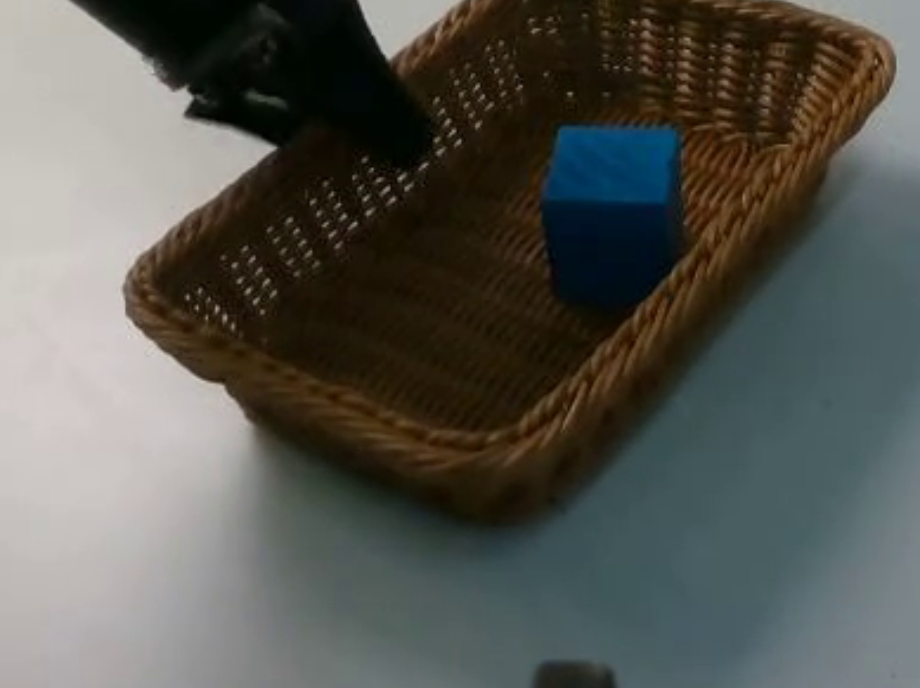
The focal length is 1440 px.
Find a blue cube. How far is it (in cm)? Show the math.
Location: (611, 206)
Opposite edges: (613, 128), (613, 308)
Span in pixels = 308 - 128 = 180 px
Actual span ≈ 7.3 cm
Depth = focal length · actual span / span in pixels = 1440 · 7.3 / 180 = 58.4 cm
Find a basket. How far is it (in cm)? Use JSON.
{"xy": [363, 301], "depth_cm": 61.0}
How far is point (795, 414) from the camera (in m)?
0.554
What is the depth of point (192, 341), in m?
0.514
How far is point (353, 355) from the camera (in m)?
0.586
